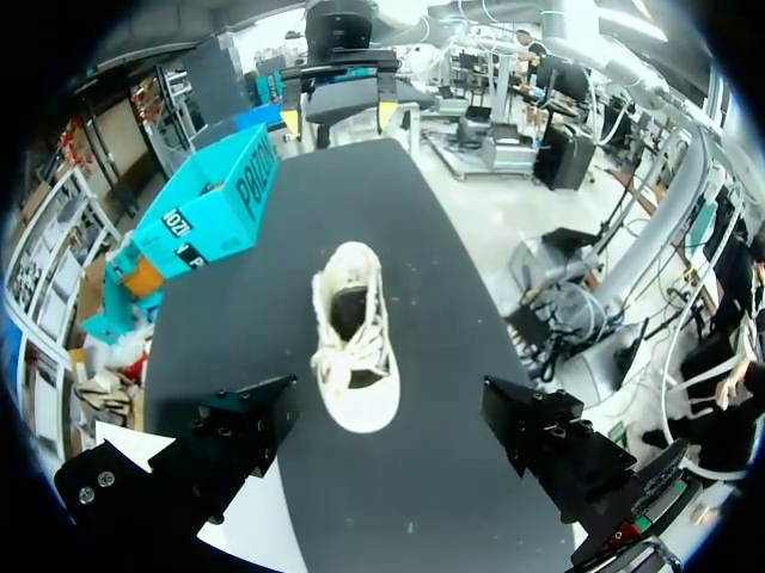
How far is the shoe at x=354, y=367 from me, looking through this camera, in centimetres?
Depth: 25.9 centimetres.
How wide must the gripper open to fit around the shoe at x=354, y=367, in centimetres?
Roughly 7.8 centimetres.
